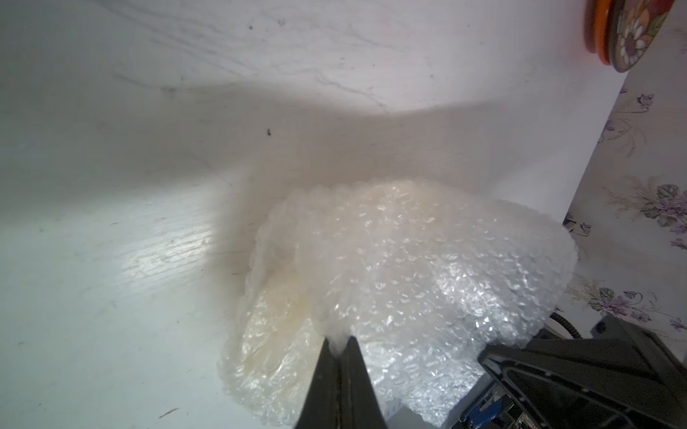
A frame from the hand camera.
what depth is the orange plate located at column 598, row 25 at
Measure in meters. 0.225 m
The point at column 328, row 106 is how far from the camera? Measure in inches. 5.1 in
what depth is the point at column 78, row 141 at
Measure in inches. 3.4 in
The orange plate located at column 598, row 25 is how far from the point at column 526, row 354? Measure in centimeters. 28.4 cm
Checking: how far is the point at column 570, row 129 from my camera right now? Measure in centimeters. 31.1 cm
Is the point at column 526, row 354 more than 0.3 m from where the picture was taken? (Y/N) N
